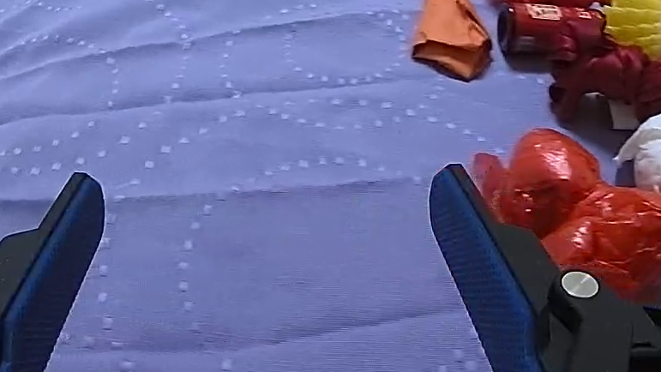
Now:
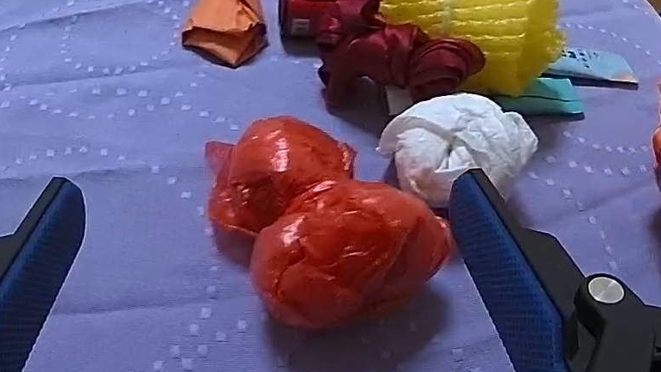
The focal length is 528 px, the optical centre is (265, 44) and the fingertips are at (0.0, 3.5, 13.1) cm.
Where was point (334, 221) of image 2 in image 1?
[627, 222]
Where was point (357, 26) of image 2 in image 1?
[594, 45]
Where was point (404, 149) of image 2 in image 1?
[647, 158]
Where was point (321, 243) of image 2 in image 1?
[617, 241]
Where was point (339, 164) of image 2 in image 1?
[596, 172]
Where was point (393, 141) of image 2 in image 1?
[635, 151]
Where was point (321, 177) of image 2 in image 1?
[595, 183]
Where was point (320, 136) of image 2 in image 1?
[579, 147]
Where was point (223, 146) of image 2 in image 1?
[487, 156]
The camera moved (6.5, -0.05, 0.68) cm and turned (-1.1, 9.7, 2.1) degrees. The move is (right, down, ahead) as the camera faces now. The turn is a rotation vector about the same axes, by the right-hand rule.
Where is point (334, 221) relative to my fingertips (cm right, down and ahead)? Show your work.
Match in image 1: (627, 222)
Lens distortion: too large to triangulate
Depth by eye ≈ 12.5 cm
Right of the camera ≈ 1.7 cm
Down from the camera ≈ 4.4 cm
From the fingertips = (right, down, depth) - fingertips = (1.7, 4.4, 12.5) - (0.0, 3.5, 13.1) = (1.7, 0.9, -0.6) cm
Is that point where the fingertips would close? yes
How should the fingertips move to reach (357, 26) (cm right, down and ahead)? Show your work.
Match in image 1: (594, 45)
Lens distortion: too large to triangulate
Depth by eye ≈ 19.7 cm
Right of the camera = (x - centre x) × depth / focal length = (357 - 265) × 19.7 / 528 = 3.4 cm
Down from the camera = (y - centre y) × depth / focal length = (26 - 44) × 19.7 / 528 = -0.7 cm
From the fingertips = (right, down, depth) - fingertips = (3.4, -0.7, 19.7) - (0.0, 3.5, 13.1) = (3.4, -4.2, 6.6) cm
Is that point where the fingertips would close? no
